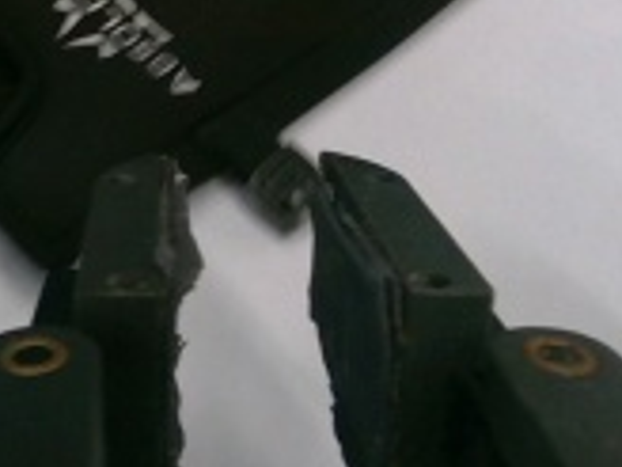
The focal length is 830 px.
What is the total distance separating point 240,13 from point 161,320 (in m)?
0.108

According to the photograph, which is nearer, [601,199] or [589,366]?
[589,366]

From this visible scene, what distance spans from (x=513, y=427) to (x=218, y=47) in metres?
0.113

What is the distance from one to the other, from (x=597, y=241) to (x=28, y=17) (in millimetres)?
115

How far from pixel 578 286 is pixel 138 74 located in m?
0.088

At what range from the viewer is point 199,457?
0.441 ft

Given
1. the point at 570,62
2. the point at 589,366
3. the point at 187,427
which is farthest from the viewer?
the point at 570,62

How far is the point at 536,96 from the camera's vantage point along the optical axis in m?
0.167

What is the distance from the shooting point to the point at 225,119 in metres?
0.158

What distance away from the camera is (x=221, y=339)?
0.142 m

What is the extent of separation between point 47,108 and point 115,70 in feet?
0.050

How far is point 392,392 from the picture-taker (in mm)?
76

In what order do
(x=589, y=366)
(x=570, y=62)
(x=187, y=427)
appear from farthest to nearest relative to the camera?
(x=570, y=62)
(x=187, y=427)
(x=589, y=366)

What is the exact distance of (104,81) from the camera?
0.155 meters

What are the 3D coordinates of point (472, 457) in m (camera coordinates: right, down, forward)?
(0.013, 0.019, 0.076)

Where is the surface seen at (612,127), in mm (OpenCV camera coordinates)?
(55, -20, 165)

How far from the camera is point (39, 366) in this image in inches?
2.62

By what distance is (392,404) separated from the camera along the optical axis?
0.251ft

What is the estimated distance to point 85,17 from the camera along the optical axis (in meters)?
0.159

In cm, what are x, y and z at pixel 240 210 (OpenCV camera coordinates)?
(-1.3, -0.4, 15.1)

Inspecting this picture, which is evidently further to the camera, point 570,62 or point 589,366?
point 570,62

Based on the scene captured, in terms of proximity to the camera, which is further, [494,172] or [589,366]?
[494,172]
